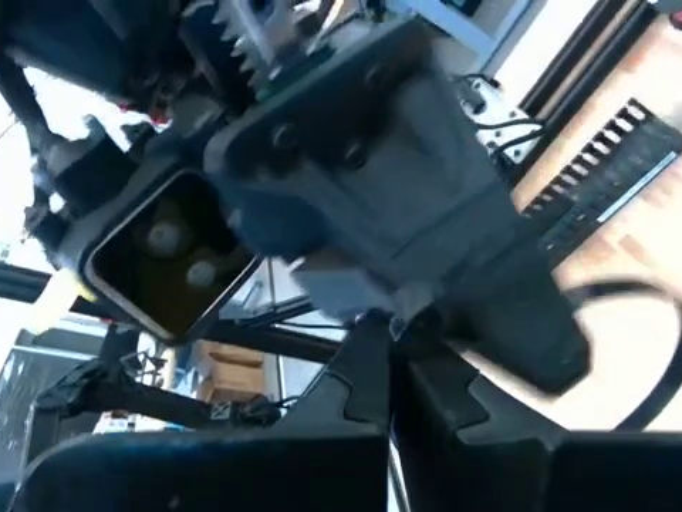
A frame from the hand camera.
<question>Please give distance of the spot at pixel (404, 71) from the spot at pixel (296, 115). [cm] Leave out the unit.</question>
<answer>2.8</answer>
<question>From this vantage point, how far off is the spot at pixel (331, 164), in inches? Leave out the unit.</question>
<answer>4.2</answer>
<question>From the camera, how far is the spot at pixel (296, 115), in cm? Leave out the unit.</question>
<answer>10.2</answer>
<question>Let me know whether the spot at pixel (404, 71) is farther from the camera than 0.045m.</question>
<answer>Yes</answer>
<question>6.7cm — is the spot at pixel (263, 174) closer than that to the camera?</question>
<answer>No</answer>
